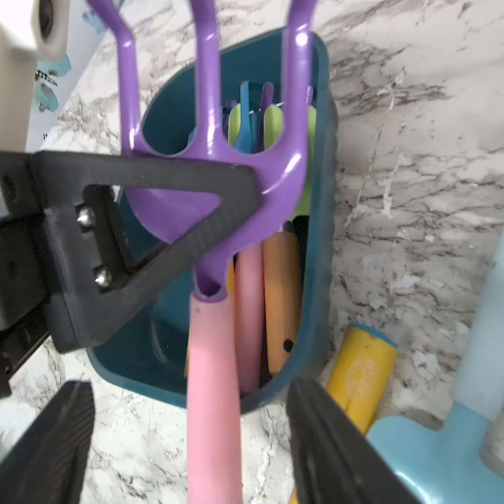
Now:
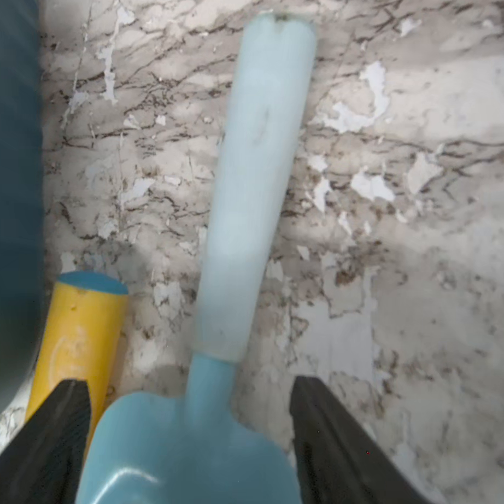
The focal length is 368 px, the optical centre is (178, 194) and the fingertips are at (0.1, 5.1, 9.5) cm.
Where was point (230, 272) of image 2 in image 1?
[490, 359]
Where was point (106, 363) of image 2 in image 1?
[381, 390]
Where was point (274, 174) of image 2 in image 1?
out of view
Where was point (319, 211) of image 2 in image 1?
out of view
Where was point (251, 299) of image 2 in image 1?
out of view
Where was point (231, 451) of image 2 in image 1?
[480, 483]
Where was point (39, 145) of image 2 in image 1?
[332, 235]
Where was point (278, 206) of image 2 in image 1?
out of view
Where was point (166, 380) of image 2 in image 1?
[421, 419]
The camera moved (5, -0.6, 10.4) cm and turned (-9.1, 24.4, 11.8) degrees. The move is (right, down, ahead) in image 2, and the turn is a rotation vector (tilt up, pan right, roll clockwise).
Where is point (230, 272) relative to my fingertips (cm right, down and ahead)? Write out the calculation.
Match in image 1: (490, 359)
Lens distortion: small
Corrected for the turn = (490, 359) rotated by (9.1, -24.4, -11.8) degrees = (291, 230)
Shift in x = 291 - 230 = 61 px
Pixels from centre = 291 - 178 = 113 px
Depth = (focal length * move right - pixels from centre * move ahead) / shift = (368 * 5 - 113 * 10.4) / 61 = (1840 - 1175.2) / 61 = 664.8 / 61 = 10.9 cm
Right of the camera ≈ 1.5 cm
Down from the camera ≈ 2.1 cm
Offset = (right, down, depth) - fingertips = (1.5, 2.1, 10.9) - (0.1, 5.1, 9.5) = (1.4, -3.0, 1.4) cm
If I closed now, would that point be between the fingertips? no
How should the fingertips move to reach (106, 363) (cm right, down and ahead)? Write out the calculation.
Match in image 1: (381, 390)
Lens distortion: small
Corrected for the turn = (381, 390) rotated by (9.1, -24.4, -11.8) degrees = (225, 278)
Shift in x = 225 - 106 = 119 px
Pixels from centre = 225 - 178 = 47 px
Depth = (focal length * move right - pixels from centre * move ahead) / shift = (368 * 5 - 47 * 10.4) / 119 = (1840 - 488.8) / 119 = 1351.2 / 119 = 11.4 cm
Right of the camera ≈ -2.2 cm
Down from the camera ≈ 4.8 cm
Offset = (right, down, depth) - fingertips = (-2.2, 4.8, 11.4) - (0.1, 5.1, 9.5) = (-2.3, -0.3, 1.9) cm
If I closed now, would that point be between the fingertips? no
